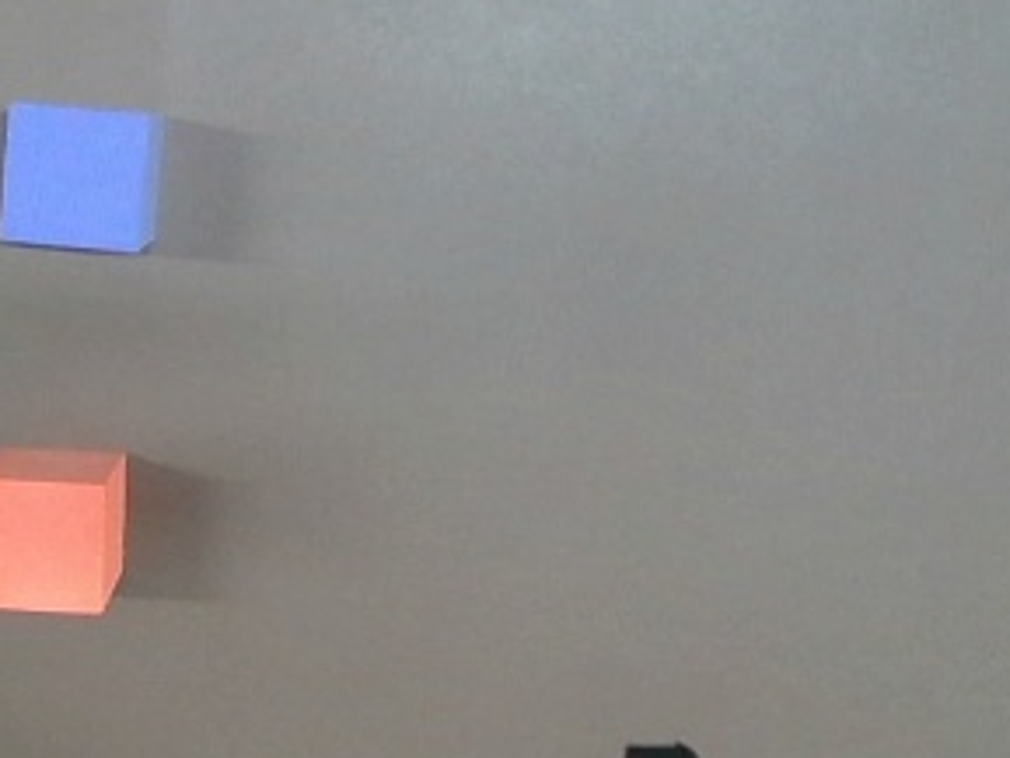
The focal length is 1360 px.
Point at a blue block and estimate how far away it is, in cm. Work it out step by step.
Location: (78, 162)
Endpoints: (6, 173), (160, 184)
Span in pixels = sqrt((160 - 6)^2 + (184 - 173)^2) = 154 px
Physical span: about 6.6 cm
Depth = focal length * physical span / span in pixels = 1360 * 6.6 / 154 = 58.3 cm
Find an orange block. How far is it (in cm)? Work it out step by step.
Location: (47, 511)
Endpoints: (41, 608), (48, 451)
Span in pixels = sqrt((48 - 41)^2 + (608 - 451)^2) = 157 px
Physical span: about 7.1 cm
Depth = focal length * physical span / span in pixels = 1360 * 7.1 / 157 = 61.5 cm
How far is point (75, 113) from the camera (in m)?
0.57
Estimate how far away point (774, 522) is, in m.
0.65
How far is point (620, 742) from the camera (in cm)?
67.0
